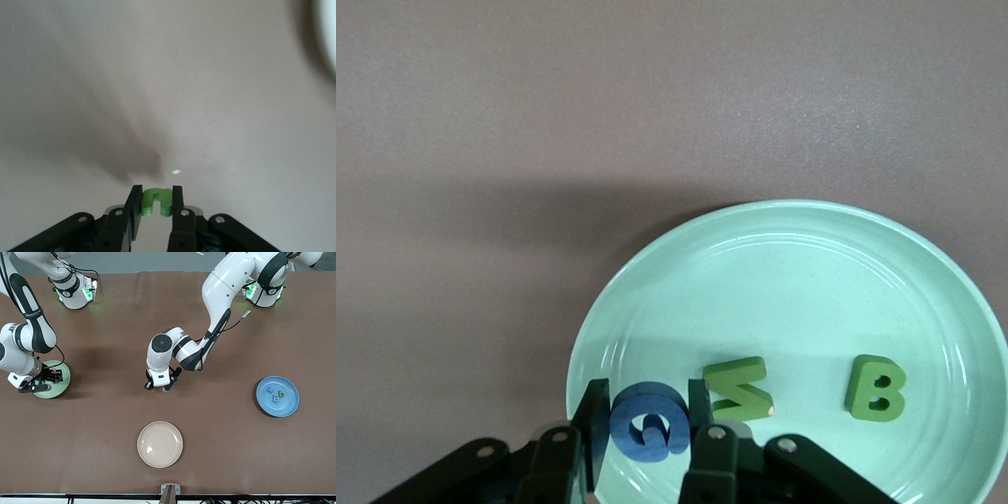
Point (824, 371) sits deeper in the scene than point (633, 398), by 5.3 cm.
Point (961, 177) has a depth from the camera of 18.0 cm.
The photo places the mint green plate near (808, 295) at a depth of 19.3 cm.
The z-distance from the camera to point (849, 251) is 18.4 cm.
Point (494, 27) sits 18.3 cm from the camera.
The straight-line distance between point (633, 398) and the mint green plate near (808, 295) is 9.7 cm.
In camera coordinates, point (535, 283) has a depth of 20.6 cm.
